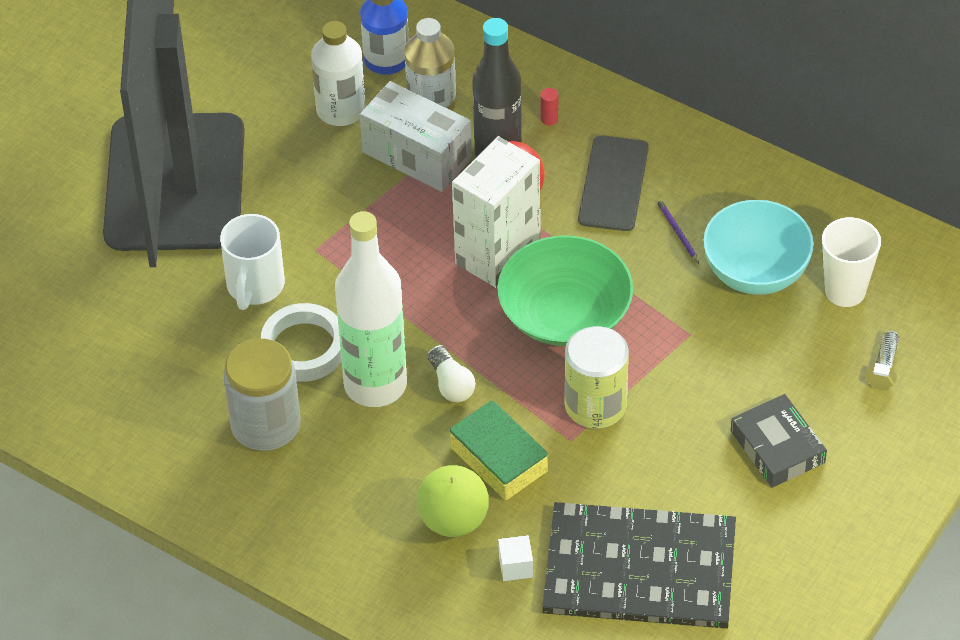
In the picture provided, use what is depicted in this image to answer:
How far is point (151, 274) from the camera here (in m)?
3.788

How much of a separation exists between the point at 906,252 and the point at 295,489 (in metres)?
0.818

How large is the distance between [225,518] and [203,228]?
0.431m

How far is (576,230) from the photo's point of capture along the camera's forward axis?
381.7 cm

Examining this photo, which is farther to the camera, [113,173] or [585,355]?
[113,173]

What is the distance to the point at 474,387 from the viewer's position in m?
3.644

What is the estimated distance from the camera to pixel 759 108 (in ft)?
13.474

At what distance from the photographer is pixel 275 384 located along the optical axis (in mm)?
3530

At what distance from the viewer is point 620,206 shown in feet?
12.562

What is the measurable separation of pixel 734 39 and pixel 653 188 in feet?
0.966

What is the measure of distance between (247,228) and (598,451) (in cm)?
51.8

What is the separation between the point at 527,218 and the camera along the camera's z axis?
12.263ft

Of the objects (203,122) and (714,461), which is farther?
(203,122)

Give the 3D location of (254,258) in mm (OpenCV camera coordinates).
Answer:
(-271, -74, 3687)

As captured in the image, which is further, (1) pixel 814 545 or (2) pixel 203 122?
(2) pixel 203 122

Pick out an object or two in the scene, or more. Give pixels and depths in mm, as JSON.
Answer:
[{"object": "bolt", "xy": [884, 363], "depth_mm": 3653}, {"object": "book", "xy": [640, 565], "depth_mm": 3497}]

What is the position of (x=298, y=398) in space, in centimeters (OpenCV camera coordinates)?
(-21.7, 9.4, 366.7)

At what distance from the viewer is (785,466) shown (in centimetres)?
355.9
